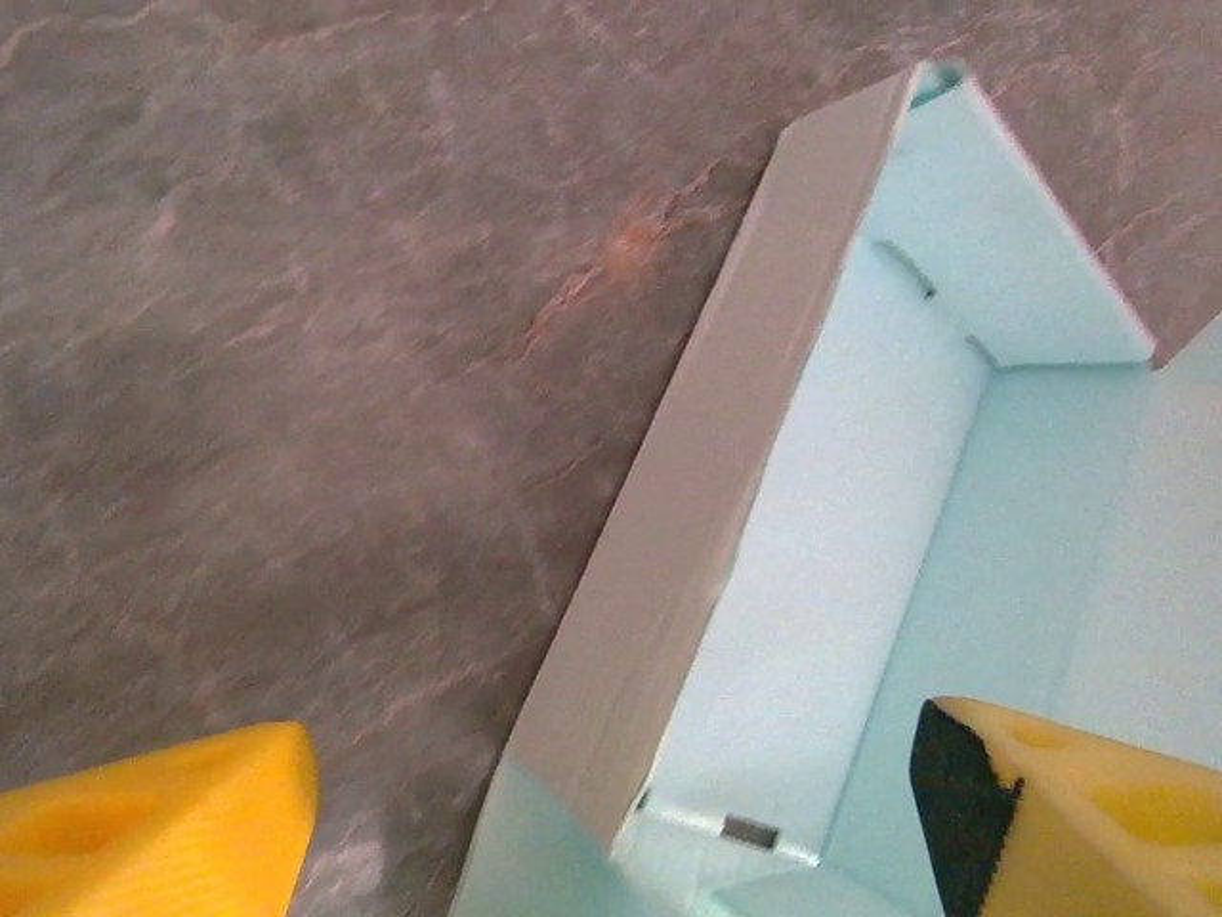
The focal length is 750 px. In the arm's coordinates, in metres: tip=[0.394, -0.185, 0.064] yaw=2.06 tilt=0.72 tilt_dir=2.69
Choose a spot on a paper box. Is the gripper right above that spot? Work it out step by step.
Paper box: at (919, 478)
Spot straight below the gripper: (453, 644)
Offset right in the picture ~ 0.133 m
Offset up in the picture ~ 0.022 m
Picture right, in the arm's axes = (cos(yaw), sin(yaw)) = (cos(2.06), sin(2.06)) = (-0.470, 0.883)
Picture up, in the arm's axes = (-sin(yaw), cos(yaw)) = (-0.883, -0.470)
Move = offset right * picture right + offset up * picture up = 0.133 * (-0.470, 0.883) + 0.022 * (-0.883, -0.470) = (-0.082, 0.107) m
Goal = tip + move = (0.394, -0.185) + (-0.082, 0.107) = (0.312, -0.078) m
Length of the move = sqrt((-0.082)**2 + 0.107**2) = 0.135 m
Lined up (within 0.02 m)? 0.135 >= 0.02, so no
